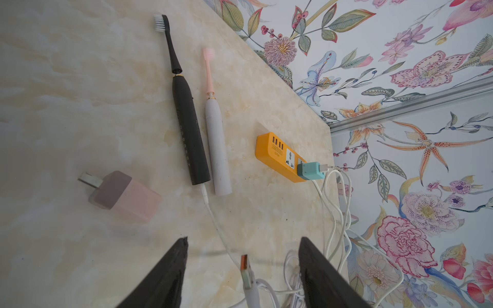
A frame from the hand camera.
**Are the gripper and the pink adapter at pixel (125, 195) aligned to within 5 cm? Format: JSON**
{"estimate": false}

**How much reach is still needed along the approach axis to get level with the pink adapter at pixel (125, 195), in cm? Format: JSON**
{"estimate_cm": 4.8}

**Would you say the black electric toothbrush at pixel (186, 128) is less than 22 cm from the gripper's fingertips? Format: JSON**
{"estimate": true}

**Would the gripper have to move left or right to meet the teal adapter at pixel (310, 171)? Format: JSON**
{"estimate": "right"}

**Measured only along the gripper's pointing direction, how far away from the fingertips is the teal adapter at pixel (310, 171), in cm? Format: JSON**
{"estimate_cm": 23.9}

